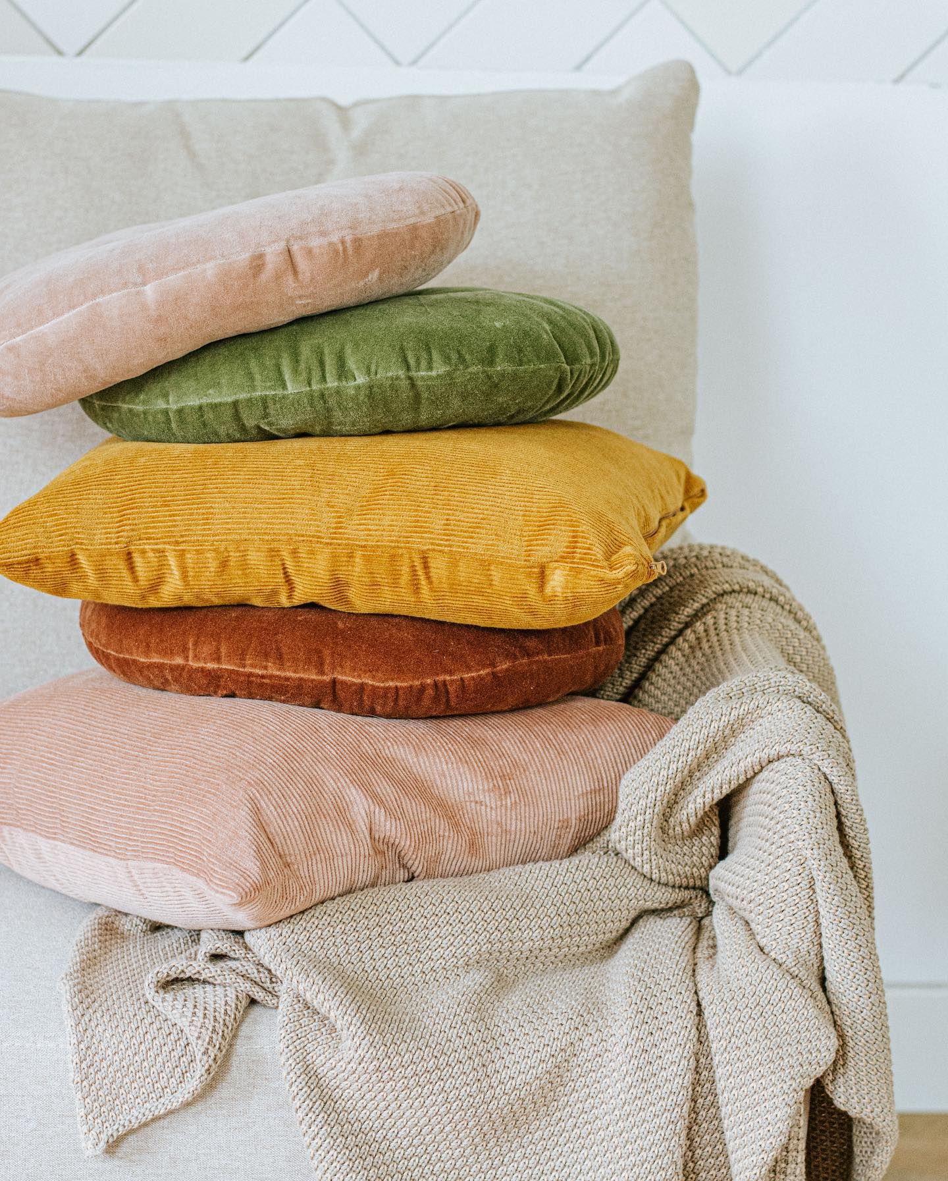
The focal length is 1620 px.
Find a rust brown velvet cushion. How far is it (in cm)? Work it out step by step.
Location: (348, 659)
Opposite edges: (89, 645), (608, 668)
Size in pixels = sqrt((608 - 89)^2 + (668 - 645)^2) = 520 px
True size: about 37.9 cm
Depth = focal length * true size / size in pixels = 1620 * 37.9 / 520 = 118.1 cm
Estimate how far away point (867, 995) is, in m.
1.02
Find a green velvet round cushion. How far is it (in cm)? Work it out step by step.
Location: (374, 372)
Opposite edges: (86, 410), (615, 344)
Size in pixels = sqrt((615 - 86)^2 + (410 - 344)^2) = 533 px
True size: about 39.1 cm
Depth = focal length * true size / size in pixels = 1620 * 39.1 / 533 = 118.8 cm
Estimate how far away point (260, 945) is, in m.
1.06
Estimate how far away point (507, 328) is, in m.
1.19
